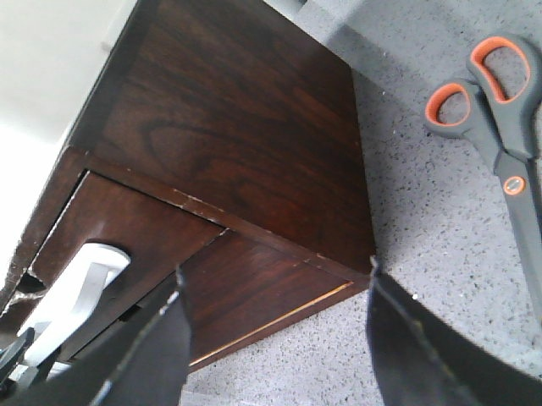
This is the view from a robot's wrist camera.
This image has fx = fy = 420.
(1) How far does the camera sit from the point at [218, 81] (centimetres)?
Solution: roughly 26.5 centimetres
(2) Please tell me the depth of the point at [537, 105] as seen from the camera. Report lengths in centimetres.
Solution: roughly 25.6 centimetres
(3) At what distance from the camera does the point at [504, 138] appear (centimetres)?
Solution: roughly 26.0 centimetres
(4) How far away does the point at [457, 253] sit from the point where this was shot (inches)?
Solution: roughly 10.1 inches
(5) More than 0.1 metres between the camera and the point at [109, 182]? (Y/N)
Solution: Y
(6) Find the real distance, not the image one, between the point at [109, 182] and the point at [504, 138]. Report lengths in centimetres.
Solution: roughly 23.1 centimetres
